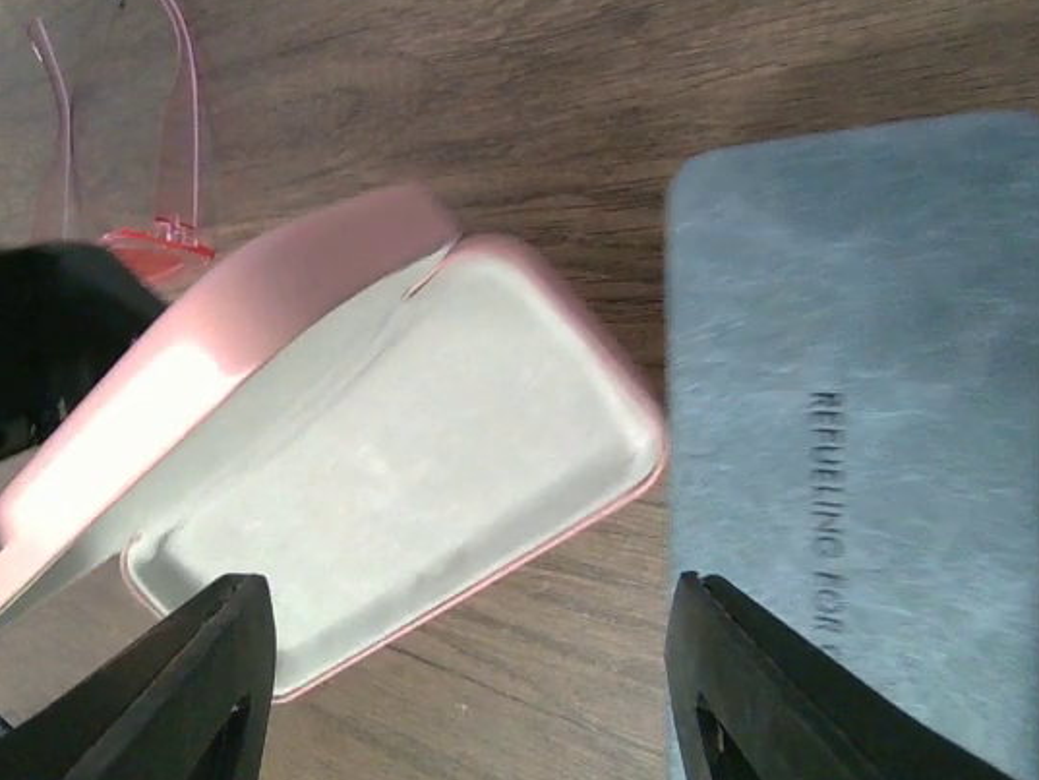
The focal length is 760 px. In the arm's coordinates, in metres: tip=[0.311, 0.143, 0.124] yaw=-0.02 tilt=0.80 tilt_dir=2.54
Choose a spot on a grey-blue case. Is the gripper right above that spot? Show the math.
Grey-blue case: pixel (863, 287)
Spot straight below the gripper: (717, 507)
Gap right in the image ≈ 0.026 m
Gap up in the image ≈ 0.044 m
Image right, in the arm's axes = (cos(yaw), sin(yaw)) = (cos(-0.02), sin(-0.02)) = (1.000, -0.020)
Image up, in the arm's axes = (-sin(yaw), cos(yaw)) = (0.020, 1.000)
Move = gap right · image right + gap up · image up = 0.026 · (1.000, -0.020) + 0.044 · (0.020, 1.000) = (0.027, 0.043) m
New position = tip + move = (0.311, 0.143) + (0.027, 0.043) = (0.338, 0.186) m
Length of the move = √(0.027² + 0.043²) = 0.051 m
Lined up (within 0.02 m)? 0.051 ≥ 0.02, so no
